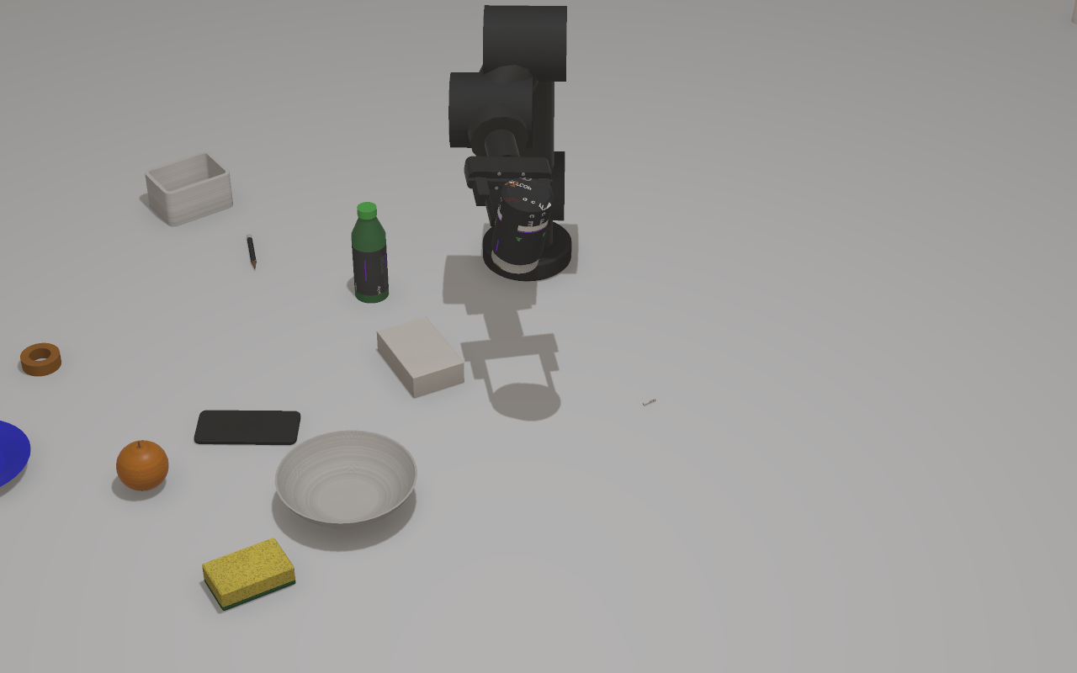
Taking the phone at [247, 427] as the closer one, how much farther is the bin at [188, 188]? (in metres)
Answer:
0.41 m.
Taking the bowl at [346, 479] as the closer one, how much farther is the point at [166, 205]? (in metres)
Answer:
0.49 m.
Taking the point at [499, 16] as the closer one, how much farther is the point at [647, 65]? (in metres)
Answer:
0.90 m.
Taking the point at [892, 616] as the closer one, how much farther is the point at [1047, 368]? (in metres)
Answer:
0.42 m.
So how far away from us is the bottle at [369, 256] in this picture? (in metres)
Answer:
2.88 m.
The point at [189, 174] is how far from the camera? (in metres)
Answer:
3.17 m.
camera to the point at [220, 172] distance pls
(in metres)
Answer:
3.14 m.
